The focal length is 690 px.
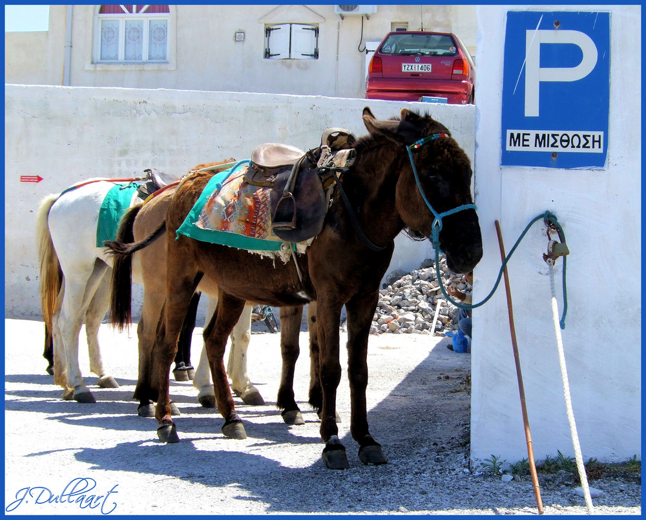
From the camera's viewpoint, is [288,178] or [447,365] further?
[447,365]

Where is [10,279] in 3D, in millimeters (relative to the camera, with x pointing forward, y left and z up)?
(12453, 5604, -354)

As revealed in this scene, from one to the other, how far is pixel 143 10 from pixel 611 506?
1936 centimetres

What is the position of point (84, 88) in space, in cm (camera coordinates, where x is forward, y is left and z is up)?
(1230, 423, 303)

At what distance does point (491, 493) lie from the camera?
391cm

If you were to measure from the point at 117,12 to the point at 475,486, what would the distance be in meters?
19.2

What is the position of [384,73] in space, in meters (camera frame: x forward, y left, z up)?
(14.39, -1.27, 3.86)

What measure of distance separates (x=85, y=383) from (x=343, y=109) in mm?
6761

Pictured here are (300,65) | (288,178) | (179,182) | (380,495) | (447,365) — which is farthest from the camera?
(300,65)

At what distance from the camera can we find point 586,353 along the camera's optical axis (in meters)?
4.31

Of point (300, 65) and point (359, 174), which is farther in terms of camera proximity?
point (300, 65)

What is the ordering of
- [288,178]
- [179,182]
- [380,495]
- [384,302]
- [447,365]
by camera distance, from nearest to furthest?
1. [380,495]
2. [288,178]
3. [179,182]
4. [447,365]
5. [384,302]

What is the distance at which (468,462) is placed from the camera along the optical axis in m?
4.38

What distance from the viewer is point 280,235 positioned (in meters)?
4.50

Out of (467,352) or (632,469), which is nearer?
(632,469)

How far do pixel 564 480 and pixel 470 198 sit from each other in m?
1.74

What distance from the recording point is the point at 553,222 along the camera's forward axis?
4.27 metres

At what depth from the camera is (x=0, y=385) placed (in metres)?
4.87

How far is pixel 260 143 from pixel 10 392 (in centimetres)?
663

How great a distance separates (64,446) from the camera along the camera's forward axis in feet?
16.5

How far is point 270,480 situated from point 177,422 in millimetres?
1921

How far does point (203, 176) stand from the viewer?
5711 mm

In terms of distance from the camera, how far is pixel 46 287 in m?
7.63
